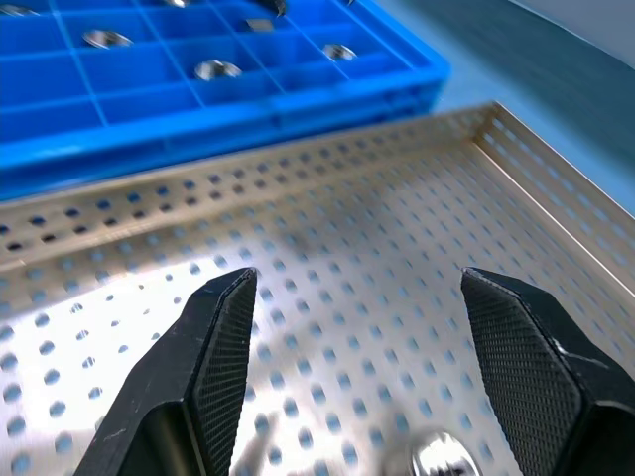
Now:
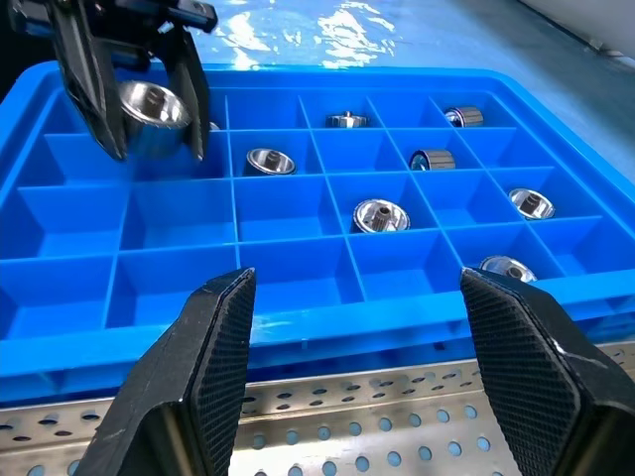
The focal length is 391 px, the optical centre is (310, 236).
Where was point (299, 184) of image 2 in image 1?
[139, 51]
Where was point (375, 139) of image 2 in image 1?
[203, 13]
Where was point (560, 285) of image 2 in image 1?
[346, 85]
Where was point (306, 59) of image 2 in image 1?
out of view
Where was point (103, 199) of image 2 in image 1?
out of view
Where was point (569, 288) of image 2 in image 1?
[352, 86]
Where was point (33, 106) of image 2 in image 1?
out of view
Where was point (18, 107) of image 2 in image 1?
out of view
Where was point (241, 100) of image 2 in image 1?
out of view
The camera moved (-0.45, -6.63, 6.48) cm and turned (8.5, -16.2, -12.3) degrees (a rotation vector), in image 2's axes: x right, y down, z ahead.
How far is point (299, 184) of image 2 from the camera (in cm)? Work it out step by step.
In image 1: (139, 51)
Lens distortion: small
Corrected for the turn = (139, 51) rotated by (-8.5, 16.2, 12.3) degrees = (296, 110)
Disparity in y = 110 − 184 = -74 px
Pixels from centre = 110 − 236 = -126 px
Depth = (focal length × move down − pixels from centre × move ahead) ÷ disparity = (391 × (-6.63) − (-126) × 6.48) ÷ (-74) = (-2592.33 − (-816.48)) ÷ (-74) = -1775.85 ÷ (-74) = 24.0 cm
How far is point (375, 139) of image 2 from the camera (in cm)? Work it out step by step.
In image 1: (203, 13)
Lens distortion: small
Corrected for the turn = (203, 13) rotated by (-8.5, 16.2, 12.3) degrees = (358, 83)
Disparity in y = 83 − 139 = -56 px
Pixels from centre = 83 − 236 = -153 px
Depth = (focal length × move down − pixels from centre × move ahead) ÷ disparity = (391 × (-6.63) − (-153) × 6.48) ÷ (-56) = (-2592.33 − (-991.44)) ÷ (-56) = -1600.89 ÷ (-56) = 28.6 cm
